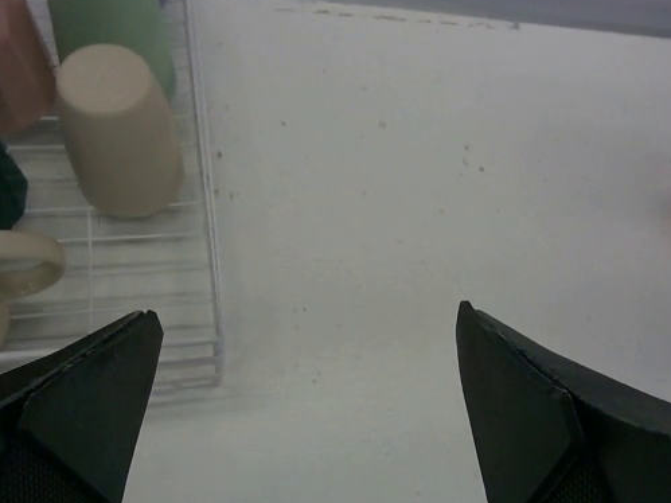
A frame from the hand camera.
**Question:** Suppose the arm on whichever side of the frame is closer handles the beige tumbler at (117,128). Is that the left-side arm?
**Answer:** Yes

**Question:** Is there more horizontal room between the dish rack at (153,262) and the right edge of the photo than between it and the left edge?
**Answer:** Yes

